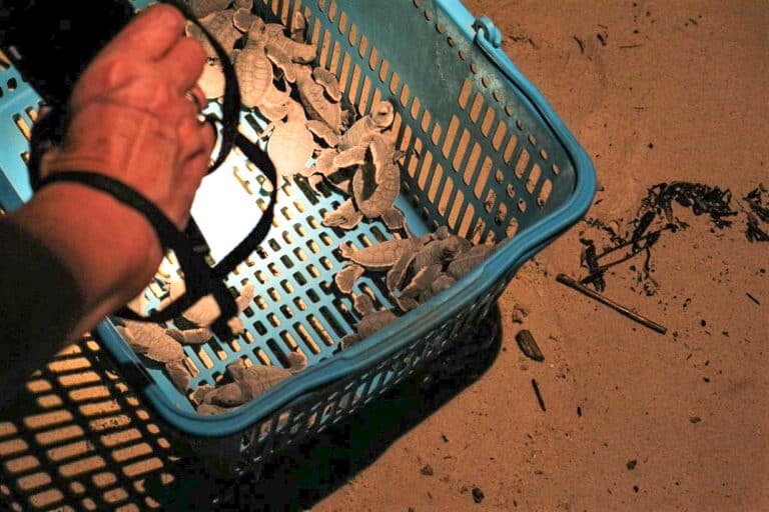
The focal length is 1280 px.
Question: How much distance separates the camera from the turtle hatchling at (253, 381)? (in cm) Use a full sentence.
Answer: The turtle hatchling at (253, 381) has a depth from the camera of 81.0cm.

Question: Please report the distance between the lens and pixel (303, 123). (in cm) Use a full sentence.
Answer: From the lens, pixel (303, 123) is about 91.8cm away.

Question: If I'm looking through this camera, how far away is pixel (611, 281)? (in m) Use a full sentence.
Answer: From where the picture was taken, pixel (611, 281) is about 0.929m away.

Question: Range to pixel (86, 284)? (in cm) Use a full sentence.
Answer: The distance between the lens and pixel (86, 284) is 59.4cm.

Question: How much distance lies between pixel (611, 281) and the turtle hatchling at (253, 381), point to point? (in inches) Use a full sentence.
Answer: The actual distance between pixel (611, 281) and the turtle hatchling at (253, 381) is close to 11.0in.

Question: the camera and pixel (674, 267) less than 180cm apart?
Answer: yes

